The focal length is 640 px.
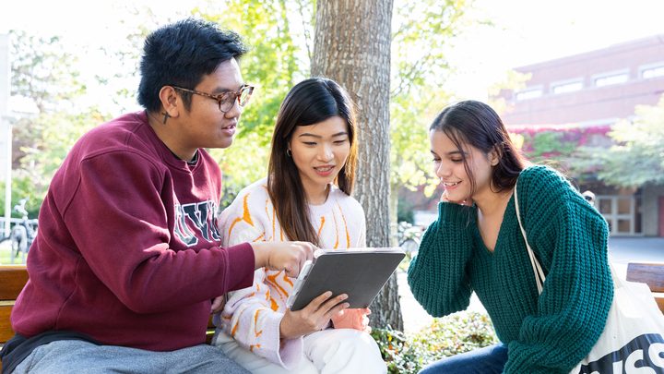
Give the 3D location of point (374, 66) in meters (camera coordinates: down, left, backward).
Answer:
(-0.82, -0.29, -4.34)

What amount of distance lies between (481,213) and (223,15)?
7244 millimetres

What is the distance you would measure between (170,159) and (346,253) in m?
0.77

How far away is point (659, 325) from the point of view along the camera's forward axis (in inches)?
84.1

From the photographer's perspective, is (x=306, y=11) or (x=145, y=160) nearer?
(x=145, y=160)

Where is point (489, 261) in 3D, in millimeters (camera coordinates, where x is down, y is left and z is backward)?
(313, -659, -2664)

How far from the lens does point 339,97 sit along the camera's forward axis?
8.73 ft

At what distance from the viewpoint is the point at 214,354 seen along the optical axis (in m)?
2.35

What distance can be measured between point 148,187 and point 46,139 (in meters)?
19.9

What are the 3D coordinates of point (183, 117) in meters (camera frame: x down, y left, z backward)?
(-0.25, 0.53, -2.28)

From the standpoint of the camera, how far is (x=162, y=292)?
6.26 ft

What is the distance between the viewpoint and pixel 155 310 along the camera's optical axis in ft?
6.43

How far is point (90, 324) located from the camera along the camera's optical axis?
207 cm

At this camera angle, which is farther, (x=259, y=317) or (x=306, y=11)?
(x=306, y=11)

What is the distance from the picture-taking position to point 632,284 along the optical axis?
7.29 ft

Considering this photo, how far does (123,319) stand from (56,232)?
355 mm

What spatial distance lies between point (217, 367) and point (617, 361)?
1.38 meters

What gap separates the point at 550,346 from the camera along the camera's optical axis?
219 centimetres

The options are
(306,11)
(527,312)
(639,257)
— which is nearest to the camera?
(527,312)

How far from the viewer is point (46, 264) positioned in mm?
2111

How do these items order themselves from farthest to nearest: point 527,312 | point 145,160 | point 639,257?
point 639,257
point 527,312
point 145,160

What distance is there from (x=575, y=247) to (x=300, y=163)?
1.12 meters

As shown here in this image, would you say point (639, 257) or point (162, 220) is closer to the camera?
point (162, 220)
